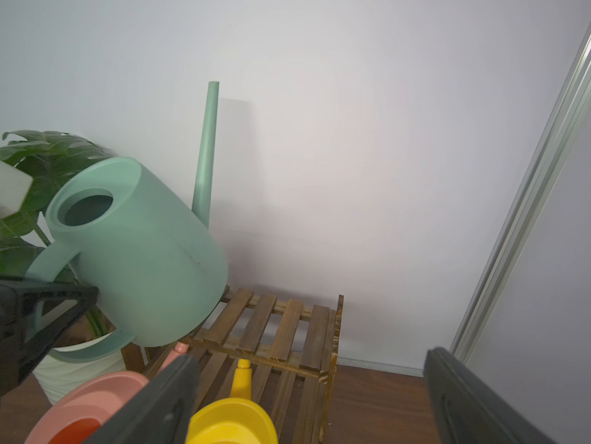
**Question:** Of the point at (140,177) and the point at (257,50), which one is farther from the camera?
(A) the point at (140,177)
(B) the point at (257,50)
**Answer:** B

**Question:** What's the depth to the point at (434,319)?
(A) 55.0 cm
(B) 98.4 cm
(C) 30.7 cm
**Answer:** A

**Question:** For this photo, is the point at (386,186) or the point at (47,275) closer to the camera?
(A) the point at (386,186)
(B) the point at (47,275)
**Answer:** B

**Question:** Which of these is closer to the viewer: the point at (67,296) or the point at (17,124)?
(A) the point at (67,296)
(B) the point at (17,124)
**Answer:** A

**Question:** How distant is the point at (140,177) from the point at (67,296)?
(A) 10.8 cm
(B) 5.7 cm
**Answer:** A

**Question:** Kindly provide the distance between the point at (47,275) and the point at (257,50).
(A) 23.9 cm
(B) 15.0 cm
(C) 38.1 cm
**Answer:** C

